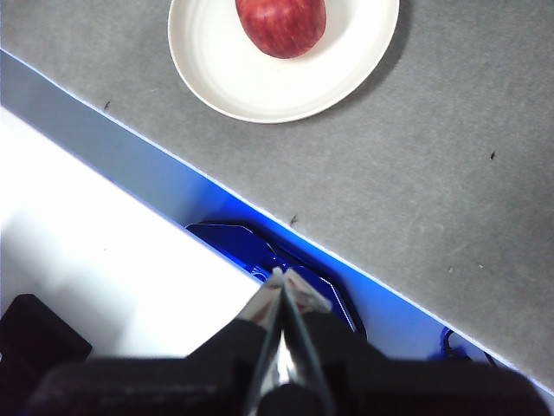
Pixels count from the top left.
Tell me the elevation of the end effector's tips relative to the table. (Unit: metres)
The tool tip's height over the table is 0.192 meters.
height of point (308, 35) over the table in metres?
Point (308, 35) is 0.037 meters above the table.
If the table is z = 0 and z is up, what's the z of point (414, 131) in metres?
Measured up from the table, point (414, 131) is at 0.000 meters.
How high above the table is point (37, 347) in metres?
Measured up from the table, point (37, 347) is at 0.018 meters.
